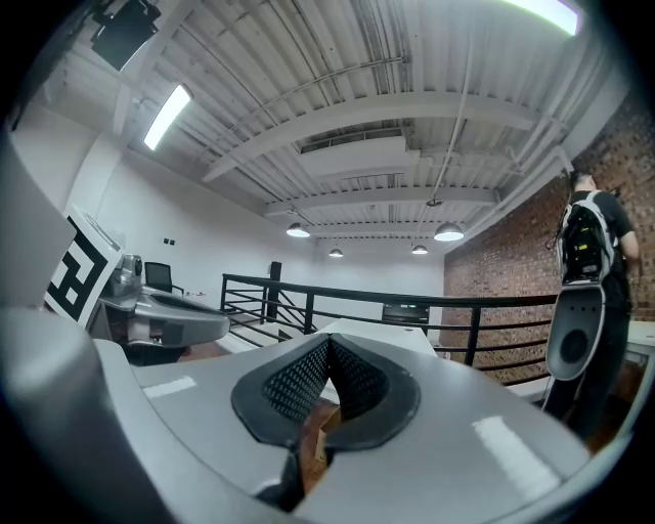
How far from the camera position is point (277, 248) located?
489.8 centimetres

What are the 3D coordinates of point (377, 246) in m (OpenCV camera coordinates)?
(1.955, -0.517, 6.114)

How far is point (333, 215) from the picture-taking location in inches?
187.57

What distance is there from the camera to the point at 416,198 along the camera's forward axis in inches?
106.10

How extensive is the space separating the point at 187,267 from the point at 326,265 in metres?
5.089

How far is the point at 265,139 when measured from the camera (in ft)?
5.605

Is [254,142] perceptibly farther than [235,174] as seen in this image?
No

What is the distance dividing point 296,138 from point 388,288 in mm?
5602

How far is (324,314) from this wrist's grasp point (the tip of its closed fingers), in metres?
1.334

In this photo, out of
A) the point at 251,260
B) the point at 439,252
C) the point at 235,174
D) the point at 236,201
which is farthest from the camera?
the point at 439,252

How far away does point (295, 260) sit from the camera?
5727mm

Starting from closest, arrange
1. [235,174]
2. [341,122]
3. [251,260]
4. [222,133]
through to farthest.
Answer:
[341,122], [222,133], [235,174], [251,260]

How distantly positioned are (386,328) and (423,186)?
9.752ft

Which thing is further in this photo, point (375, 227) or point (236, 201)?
point (375, 227)

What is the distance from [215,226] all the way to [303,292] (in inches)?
116.97

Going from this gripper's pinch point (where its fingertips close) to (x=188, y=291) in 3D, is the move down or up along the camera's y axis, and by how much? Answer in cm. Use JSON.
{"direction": "down", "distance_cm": 60.3}

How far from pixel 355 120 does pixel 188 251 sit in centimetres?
358.1

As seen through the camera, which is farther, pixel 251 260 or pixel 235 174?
pixel 251 260

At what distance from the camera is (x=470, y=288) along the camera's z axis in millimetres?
3304

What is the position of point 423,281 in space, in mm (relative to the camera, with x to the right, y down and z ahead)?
(3573, 879, 5317)

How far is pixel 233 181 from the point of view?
3.084m

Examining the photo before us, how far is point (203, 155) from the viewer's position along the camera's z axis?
82.00 inches

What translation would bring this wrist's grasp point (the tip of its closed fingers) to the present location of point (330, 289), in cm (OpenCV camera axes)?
(1.7, 21.9, 126.3)

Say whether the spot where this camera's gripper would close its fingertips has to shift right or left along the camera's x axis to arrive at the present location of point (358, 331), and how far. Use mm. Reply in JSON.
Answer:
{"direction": "right", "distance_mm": 189}

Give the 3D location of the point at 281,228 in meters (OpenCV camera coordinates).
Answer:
(-1.575, -1.010, 5.011)

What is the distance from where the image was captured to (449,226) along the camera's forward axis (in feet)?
7.007

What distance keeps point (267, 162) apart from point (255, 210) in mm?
1718
